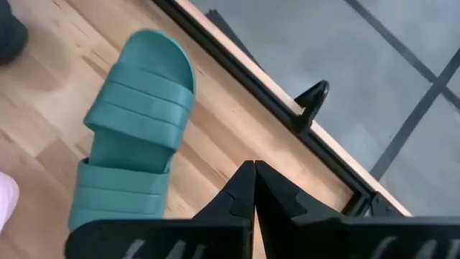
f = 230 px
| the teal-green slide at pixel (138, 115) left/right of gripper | left |
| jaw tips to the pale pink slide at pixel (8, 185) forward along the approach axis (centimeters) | 13.3 |
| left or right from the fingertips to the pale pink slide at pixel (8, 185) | left |
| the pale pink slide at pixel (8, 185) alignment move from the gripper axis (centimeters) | left by 27.3, down by 9.9 |
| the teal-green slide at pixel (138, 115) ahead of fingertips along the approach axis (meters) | 0.146 |
